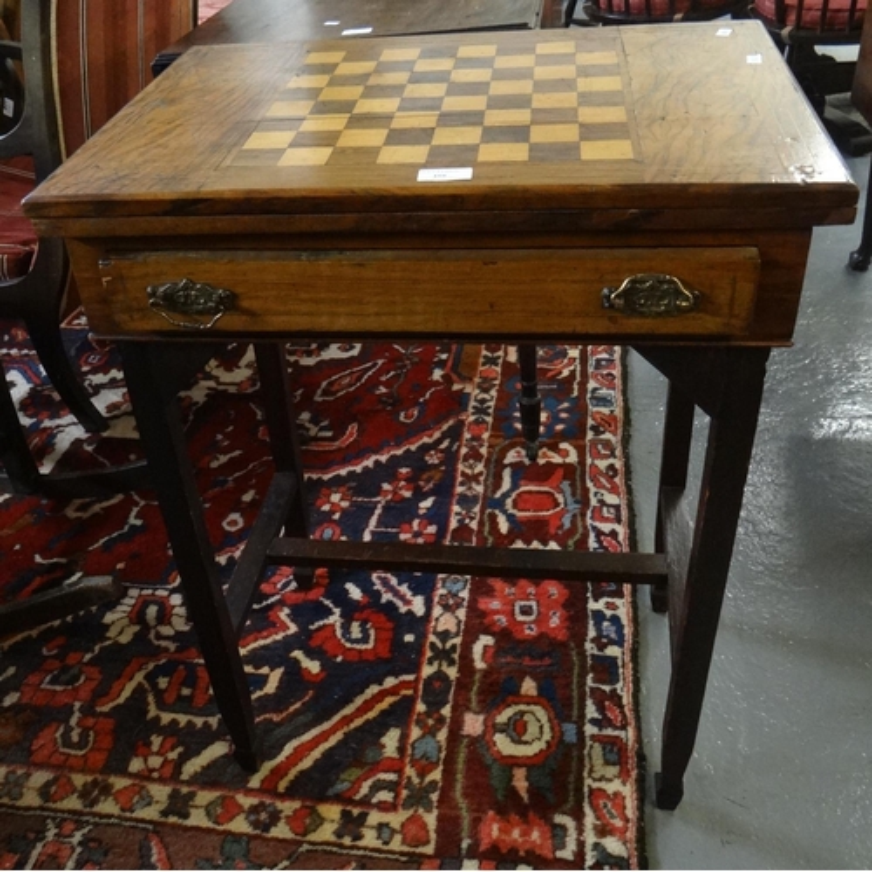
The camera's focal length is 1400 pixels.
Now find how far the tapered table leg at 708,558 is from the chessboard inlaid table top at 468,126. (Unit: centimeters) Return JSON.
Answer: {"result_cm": 46.5}
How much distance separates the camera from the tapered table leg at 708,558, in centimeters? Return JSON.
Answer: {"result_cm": 133.5}
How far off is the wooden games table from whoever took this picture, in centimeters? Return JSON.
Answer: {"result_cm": 116.9}
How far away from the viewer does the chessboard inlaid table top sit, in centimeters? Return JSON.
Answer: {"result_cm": 126.0}
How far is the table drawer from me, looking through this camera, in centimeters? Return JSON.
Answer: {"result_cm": 119.1}
